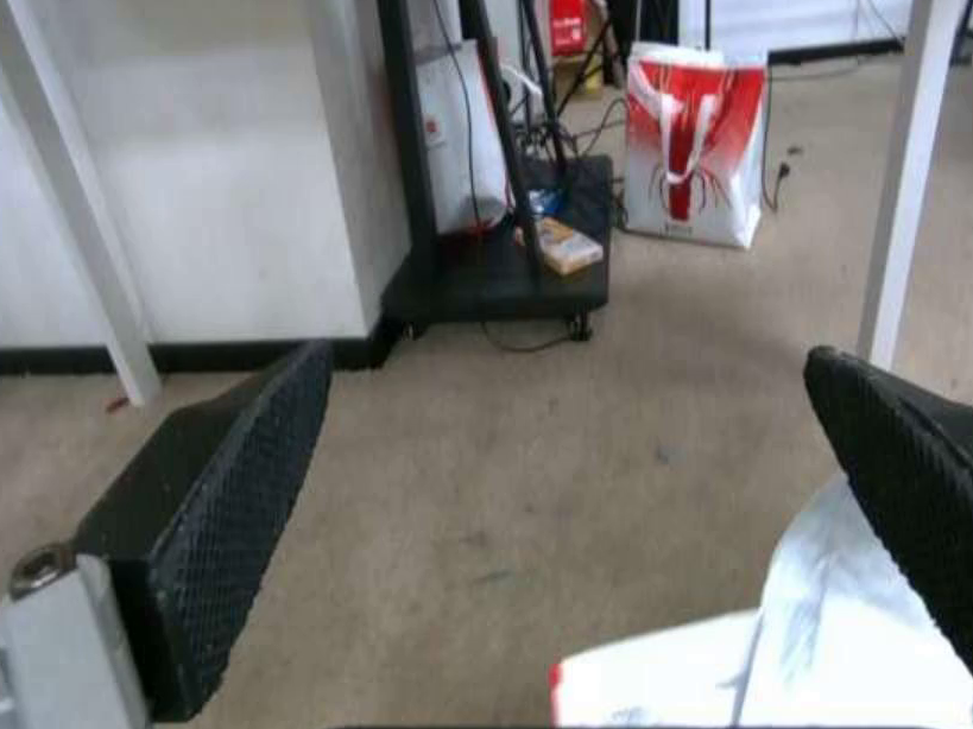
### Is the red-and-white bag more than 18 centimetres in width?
Yes.

